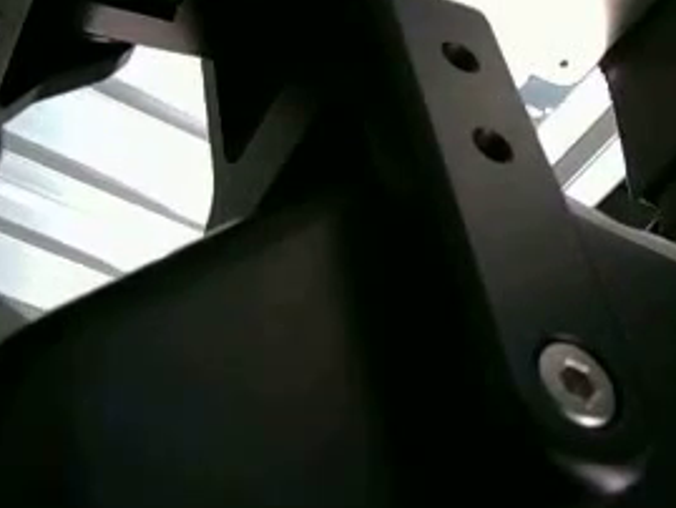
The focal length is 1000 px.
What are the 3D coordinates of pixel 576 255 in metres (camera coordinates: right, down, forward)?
(0.019, 0.000, 0.080)

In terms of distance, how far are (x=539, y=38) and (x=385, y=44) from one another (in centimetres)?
7.6

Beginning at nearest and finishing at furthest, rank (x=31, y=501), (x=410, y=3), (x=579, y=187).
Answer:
(x=31, y=501)
(x=410, y=3)
(x=579, y=187)

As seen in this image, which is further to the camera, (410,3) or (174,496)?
(410,3)

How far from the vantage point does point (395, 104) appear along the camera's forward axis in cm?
8.5

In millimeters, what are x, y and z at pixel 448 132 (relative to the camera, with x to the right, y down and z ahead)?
(9, -10, 83)

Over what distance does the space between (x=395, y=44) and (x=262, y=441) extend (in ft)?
0.124

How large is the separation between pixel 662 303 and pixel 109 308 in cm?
5.0

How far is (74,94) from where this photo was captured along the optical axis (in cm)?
31.6

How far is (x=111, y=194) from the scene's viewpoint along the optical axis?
1.140 feet

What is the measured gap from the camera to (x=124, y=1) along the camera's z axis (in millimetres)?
115

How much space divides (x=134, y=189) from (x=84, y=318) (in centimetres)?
28.1

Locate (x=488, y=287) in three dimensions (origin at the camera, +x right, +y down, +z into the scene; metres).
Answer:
(0.011, 0.002, 0.073)

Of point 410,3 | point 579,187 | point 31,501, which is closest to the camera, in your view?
point 31,501

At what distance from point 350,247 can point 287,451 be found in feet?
0.063

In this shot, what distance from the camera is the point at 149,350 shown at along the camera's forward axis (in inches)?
2.74

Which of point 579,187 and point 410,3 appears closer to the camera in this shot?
point 410,3

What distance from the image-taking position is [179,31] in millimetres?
120

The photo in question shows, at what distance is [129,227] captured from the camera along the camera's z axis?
35.8cm

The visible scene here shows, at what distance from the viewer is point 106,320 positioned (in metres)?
0.070

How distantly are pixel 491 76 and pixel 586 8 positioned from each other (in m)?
0.073

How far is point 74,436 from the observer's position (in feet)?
0.210
